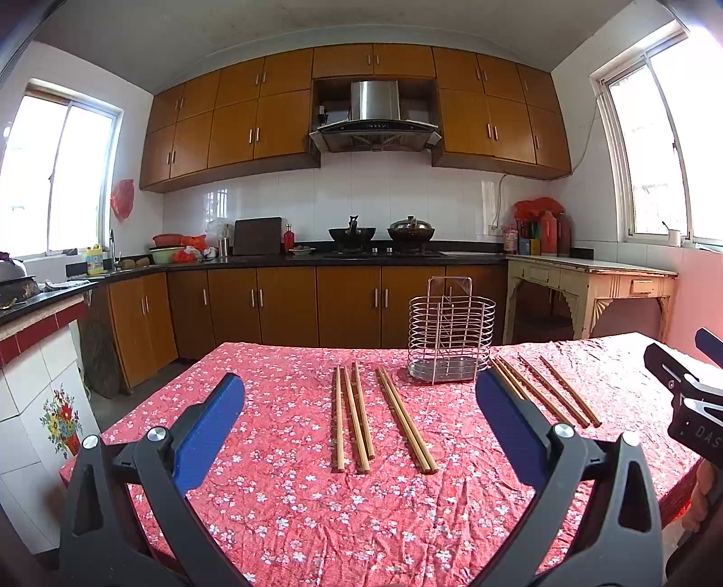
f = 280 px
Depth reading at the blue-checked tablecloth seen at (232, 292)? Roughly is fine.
I can't spot any blue-checked tablecloth.
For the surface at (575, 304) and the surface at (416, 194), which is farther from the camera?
The surface at (416, 194) is further away.
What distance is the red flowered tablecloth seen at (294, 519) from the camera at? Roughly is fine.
It's 0.2 m away.
